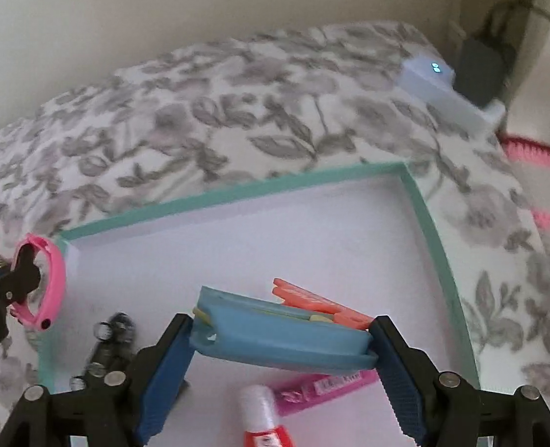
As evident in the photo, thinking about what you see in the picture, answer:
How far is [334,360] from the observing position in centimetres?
9.5

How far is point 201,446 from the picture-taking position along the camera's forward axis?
0.488ft

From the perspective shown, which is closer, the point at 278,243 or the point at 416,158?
the point at 278,243

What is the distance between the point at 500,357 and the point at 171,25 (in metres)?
0.584

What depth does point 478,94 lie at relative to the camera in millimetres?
213

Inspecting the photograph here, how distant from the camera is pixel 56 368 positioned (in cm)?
17.4

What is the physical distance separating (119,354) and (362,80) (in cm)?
33.9

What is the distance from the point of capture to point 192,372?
6.88 inches

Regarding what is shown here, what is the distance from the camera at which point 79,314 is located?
0.207 m

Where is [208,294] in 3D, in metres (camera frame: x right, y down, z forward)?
(-0.023, 0.024, 0.099)

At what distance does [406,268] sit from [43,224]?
1.195 feet

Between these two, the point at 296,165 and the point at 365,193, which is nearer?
the point at 365,193

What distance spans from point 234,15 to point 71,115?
1.000 feet

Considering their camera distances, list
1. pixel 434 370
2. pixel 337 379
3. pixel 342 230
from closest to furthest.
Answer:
pixel 434 370, pixel 337 379, pixel 342 230

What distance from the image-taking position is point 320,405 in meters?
0.155

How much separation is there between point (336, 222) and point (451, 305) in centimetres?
9.9

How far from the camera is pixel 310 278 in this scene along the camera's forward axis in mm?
197

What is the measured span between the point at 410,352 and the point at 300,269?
0.123 metres

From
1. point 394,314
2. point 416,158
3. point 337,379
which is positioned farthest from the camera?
point 416,158

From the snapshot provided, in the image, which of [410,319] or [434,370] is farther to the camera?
[410,319]

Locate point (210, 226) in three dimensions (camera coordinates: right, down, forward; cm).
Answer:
(-4.9, 0.2, 22.7)

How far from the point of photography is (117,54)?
1.396 ft

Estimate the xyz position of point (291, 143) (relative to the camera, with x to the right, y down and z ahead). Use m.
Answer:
(0.014, -0.071, 0.263)
